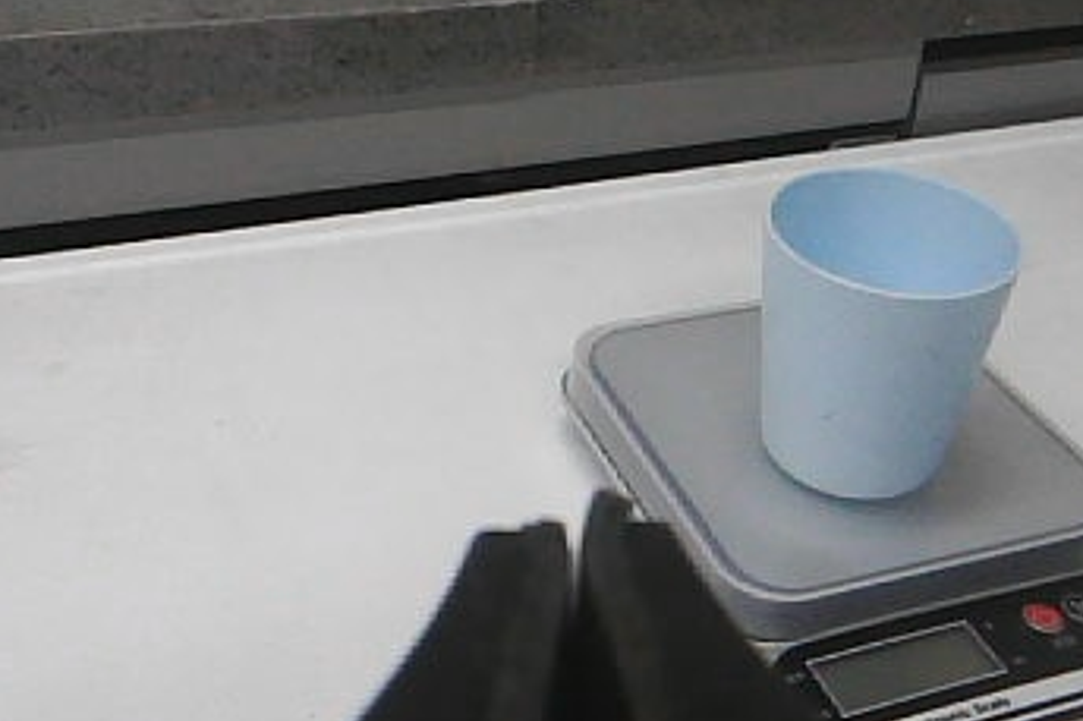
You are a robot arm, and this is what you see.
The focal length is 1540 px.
Suppose a toy car drives from the cup straight to the photo's right side. Does it have to cross the middle of the photo?

No

Does the cup fall inside the right half of the frame?

Yes

